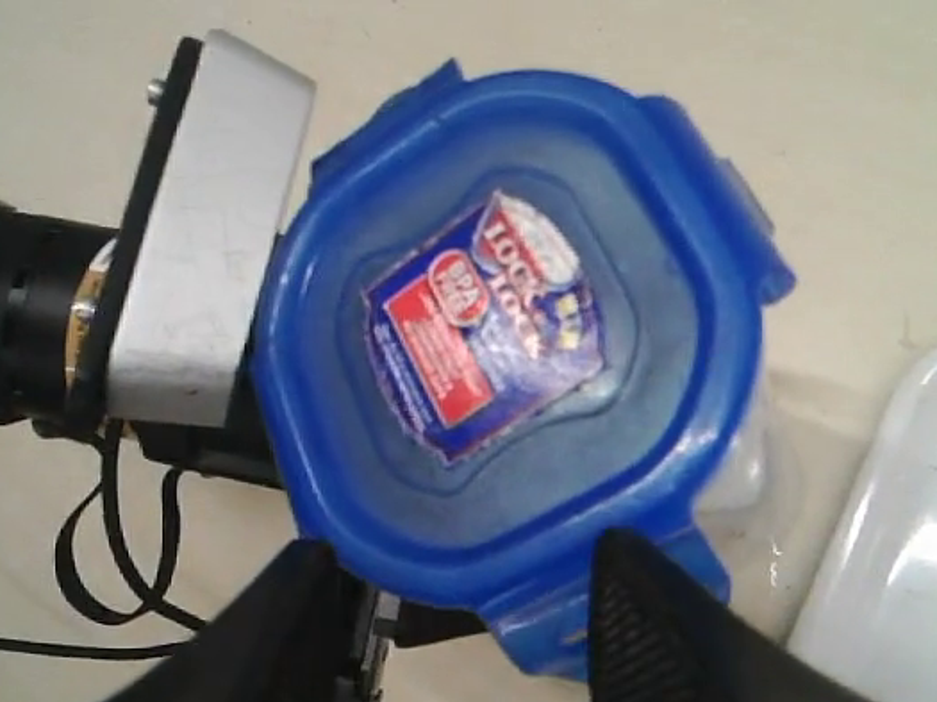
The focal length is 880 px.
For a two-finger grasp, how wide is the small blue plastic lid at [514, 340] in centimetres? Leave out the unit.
7.9

